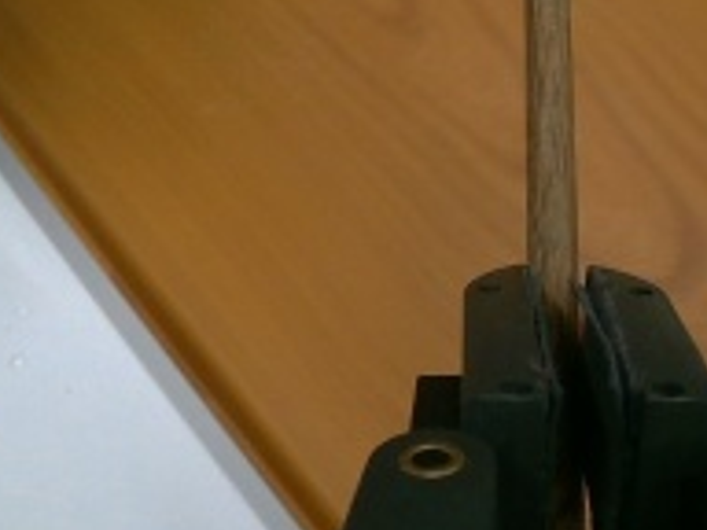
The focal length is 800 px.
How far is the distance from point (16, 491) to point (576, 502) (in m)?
0.18

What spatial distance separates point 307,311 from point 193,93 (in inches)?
3.34

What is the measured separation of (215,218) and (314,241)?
0.100ft

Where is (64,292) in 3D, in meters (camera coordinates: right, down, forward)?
(-0.080, 0.008, 0.244)

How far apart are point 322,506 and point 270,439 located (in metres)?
0.02

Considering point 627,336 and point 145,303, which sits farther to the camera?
point 145,303

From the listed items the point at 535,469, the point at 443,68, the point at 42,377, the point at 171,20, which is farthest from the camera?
the point at 171,20

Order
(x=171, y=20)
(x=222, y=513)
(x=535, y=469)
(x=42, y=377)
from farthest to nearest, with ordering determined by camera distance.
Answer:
(x=171, y=20) → (x=42, y=377) → (x=222, y=513) → (x=535, y=469)

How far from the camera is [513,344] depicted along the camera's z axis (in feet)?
0.27

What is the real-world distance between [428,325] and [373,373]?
0.067 feet

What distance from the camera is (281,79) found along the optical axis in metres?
0.27

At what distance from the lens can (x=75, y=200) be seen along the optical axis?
25.5cm

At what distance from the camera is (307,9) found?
0.912 feet

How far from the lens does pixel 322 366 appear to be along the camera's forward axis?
223mm

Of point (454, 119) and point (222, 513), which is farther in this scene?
point (454, 119)

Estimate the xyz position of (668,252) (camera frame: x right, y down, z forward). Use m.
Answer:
(0.092, -0.004, 0.224)

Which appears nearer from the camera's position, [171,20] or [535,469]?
[535,469]

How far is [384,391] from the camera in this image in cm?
21.7

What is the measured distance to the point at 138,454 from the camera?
0.22m

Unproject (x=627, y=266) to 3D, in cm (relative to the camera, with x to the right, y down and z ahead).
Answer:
(8.0, 0.0, 22.4)

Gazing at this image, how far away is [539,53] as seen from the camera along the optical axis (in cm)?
10.6

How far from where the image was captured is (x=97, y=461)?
0.22 meters

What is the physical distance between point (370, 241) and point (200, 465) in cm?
7.7
